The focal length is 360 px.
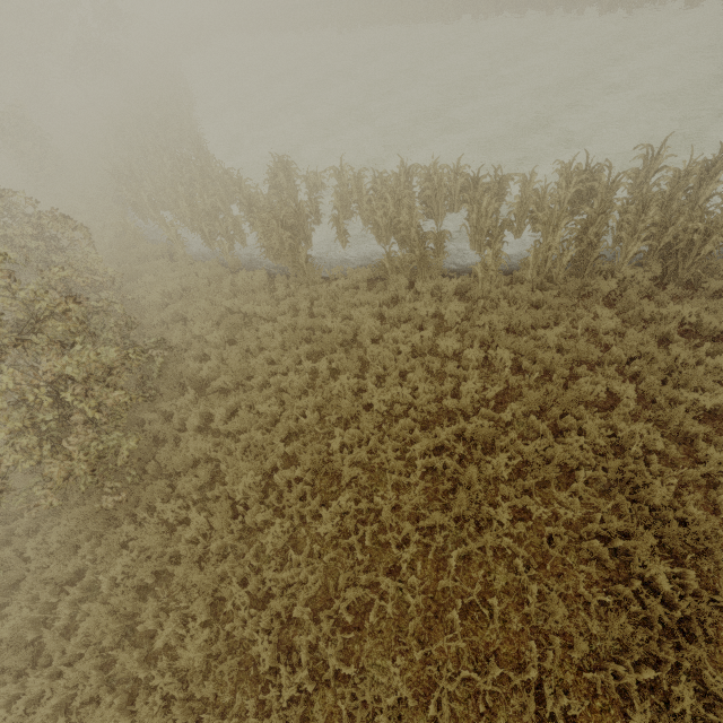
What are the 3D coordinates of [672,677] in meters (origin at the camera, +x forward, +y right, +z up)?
(4.84, 4.17, -4.23)

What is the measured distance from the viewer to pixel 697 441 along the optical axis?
21.5ft

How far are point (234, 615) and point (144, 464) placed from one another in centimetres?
395

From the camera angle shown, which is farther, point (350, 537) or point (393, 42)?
point (393, 42)

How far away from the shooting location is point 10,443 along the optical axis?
646 centimetres

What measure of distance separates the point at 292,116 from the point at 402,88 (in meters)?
6.95

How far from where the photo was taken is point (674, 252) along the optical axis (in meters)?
8.33

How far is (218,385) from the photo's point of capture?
9266 mm

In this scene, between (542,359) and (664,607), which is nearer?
(664,607)

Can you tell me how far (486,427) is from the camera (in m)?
7.17

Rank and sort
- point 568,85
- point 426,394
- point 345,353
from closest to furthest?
point 426,394 < point 345,353 < point 568,85

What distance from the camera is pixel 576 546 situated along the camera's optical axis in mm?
6020

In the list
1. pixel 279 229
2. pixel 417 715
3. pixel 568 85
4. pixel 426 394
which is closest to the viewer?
pixel 417 715

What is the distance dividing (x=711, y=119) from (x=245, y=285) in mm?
18425

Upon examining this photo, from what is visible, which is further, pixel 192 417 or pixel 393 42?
pixel 393 42

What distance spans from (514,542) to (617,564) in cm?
153

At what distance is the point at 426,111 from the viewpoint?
19188mm

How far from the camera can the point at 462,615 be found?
18.9 feet

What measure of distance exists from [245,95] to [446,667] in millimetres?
33616

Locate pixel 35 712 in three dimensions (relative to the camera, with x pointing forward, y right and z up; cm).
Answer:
(604, -545, -586)

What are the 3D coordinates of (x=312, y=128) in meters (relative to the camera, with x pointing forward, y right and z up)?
(20.72, -2.82, 13.37)

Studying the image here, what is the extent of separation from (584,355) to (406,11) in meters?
33.4

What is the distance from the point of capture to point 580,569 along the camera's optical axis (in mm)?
5758
